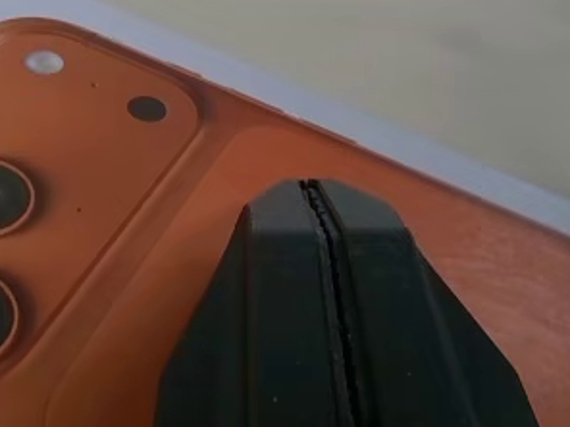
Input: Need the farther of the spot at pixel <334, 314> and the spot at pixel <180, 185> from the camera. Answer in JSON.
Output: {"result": "spot at pixel <180, 185>"}
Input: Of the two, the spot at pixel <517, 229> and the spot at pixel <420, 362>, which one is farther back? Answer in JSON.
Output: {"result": "spot at pixel <517, 229>"}
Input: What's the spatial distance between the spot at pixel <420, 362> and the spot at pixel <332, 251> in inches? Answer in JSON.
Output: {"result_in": 0.6}
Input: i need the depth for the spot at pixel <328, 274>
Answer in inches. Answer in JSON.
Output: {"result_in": 2.9}
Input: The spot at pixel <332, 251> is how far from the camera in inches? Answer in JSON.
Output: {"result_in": 3.0}
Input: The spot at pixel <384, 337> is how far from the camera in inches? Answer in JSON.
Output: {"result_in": 2.6}
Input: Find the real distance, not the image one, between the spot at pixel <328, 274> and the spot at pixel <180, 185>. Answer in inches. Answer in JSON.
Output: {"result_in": 2.5}
